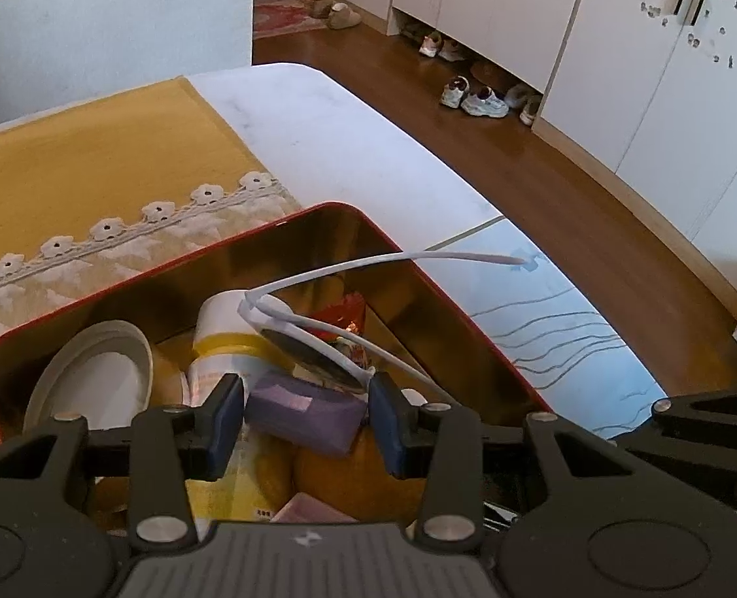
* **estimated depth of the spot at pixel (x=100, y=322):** 7.3 in
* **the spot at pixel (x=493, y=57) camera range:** 74.5 in
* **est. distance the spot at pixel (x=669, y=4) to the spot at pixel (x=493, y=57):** 33.9 in
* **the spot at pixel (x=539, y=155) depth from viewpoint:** 71.9 in
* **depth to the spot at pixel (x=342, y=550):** 2.3 in
